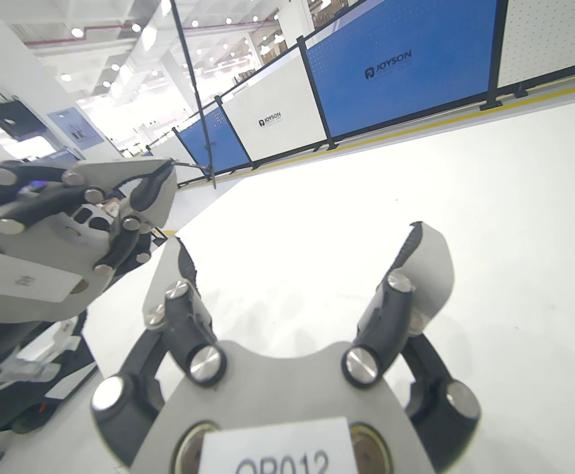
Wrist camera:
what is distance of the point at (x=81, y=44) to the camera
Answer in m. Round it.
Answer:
4.5m.
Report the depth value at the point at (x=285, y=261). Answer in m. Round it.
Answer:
0.3m.
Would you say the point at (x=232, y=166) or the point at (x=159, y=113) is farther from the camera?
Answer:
The point at (x=159, y=113).
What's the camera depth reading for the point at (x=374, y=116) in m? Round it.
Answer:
2.0m.
